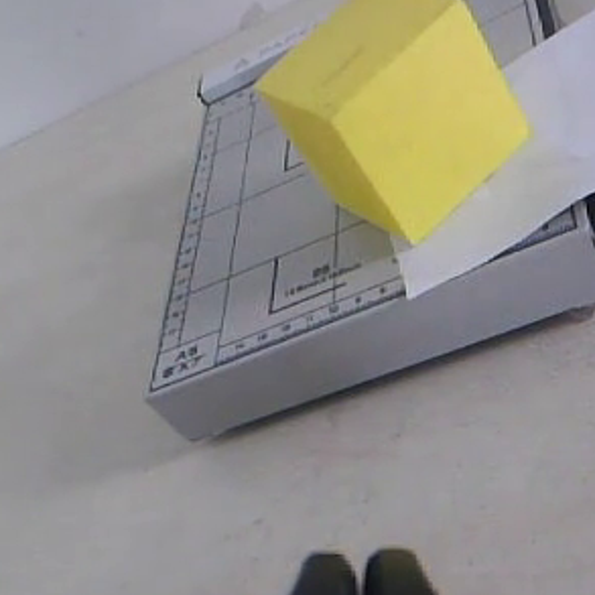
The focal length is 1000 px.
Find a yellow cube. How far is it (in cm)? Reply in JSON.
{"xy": [397, 104], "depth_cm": 33.1}
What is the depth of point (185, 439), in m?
0.42
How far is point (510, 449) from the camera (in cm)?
33.0
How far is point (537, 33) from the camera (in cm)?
40.9
